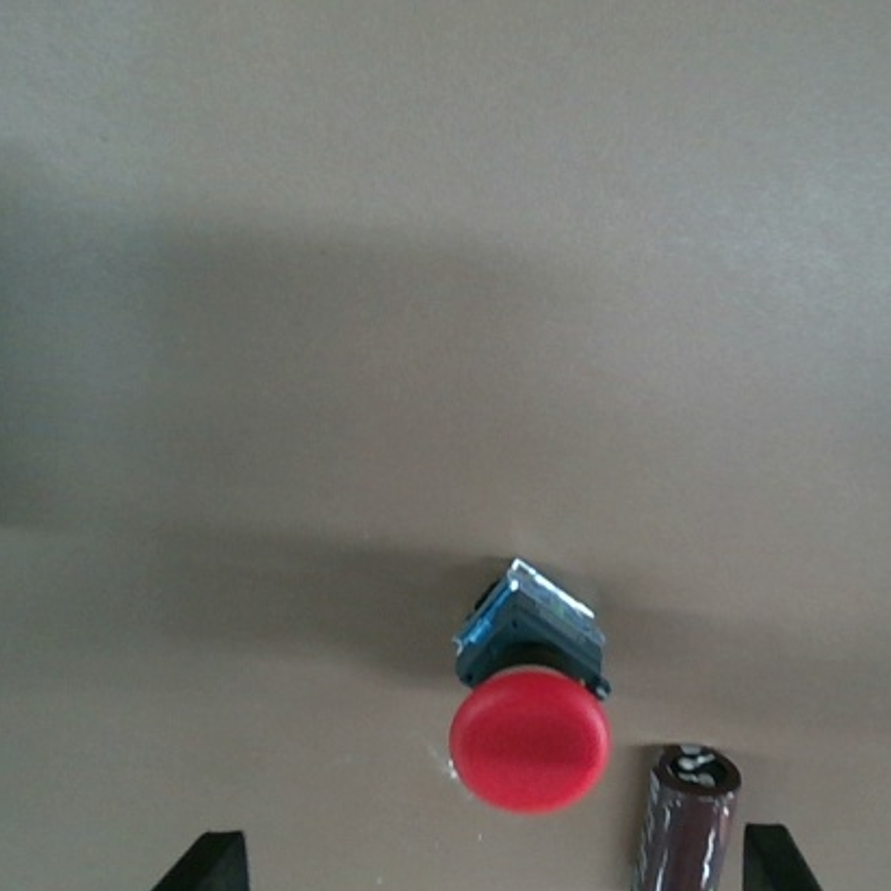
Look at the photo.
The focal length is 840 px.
1. How wide is the red button at [530, 735], so I know how far to open the claw?
Side to side, the width of the red button at [530, 735] is about 3.7 cm.
2. If you measured straight from the dark cylinder at [692, 790] to the red button at [530, 735] with a ruler, what would you get?
distance from the dark cylinder at [692, 790] to the red button at [530, 735] is roughly 9.2 cm
3. I'd like the distance from the camera to the red button at [530, 735].
The distance from the camera to the red button at [530, 735] is 19.5 cm.
